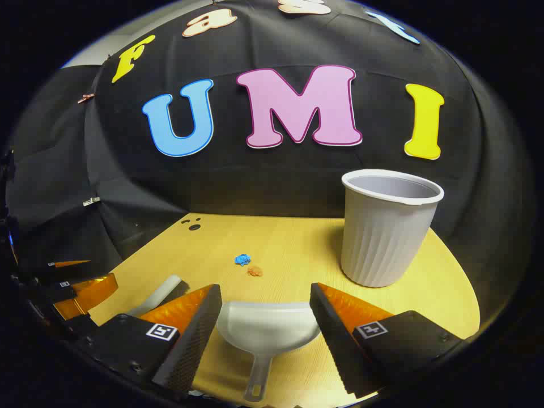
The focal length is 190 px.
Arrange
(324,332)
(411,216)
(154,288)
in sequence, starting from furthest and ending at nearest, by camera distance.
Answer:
(154,288)
(411,216)
(324,332)

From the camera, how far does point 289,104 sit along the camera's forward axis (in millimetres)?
472

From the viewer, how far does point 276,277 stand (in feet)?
1.32

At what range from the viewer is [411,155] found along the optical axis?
18.26 inches

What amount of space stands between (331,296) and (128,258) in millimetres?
649

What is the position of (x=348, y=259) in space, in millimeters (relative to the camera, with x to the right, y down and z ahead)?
(171, 139, 361)

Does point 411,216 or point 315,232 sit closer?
point 411,216

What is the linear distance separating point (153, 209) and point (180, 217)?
14.3 cm

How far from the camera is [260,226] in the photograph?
0.65m

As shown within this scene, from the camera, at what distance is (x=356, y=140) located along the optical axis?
49.3cm

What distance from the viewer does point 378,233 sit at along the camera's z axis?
0.908 ft

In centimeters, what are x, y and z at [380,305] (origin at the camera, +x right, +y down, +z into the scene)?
(23.0, 23.7, 27.1)

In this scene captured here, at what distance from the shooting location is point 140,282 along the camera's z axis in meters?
0.36

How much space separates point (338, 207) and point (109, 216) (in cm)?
103.9

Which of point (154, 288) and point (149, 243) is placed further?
point (149, 243)

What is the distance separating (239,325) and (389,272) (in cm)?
32.1

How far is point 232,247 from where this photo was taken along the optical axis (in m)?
0.54

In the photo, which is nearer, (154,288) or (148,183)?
(154,288)

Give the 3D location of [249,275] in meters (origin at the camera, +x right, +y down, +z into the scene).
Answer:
(-0.056, 0.200, 0.415)

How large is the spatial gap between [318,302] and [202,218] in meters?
0.73

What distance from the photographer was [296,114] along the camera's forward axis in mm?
486

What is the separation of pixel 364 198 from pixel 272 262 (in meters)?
0.30

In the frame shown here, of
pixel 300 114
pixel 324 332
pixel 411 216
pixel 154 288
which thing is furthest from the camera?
pixel 300 114
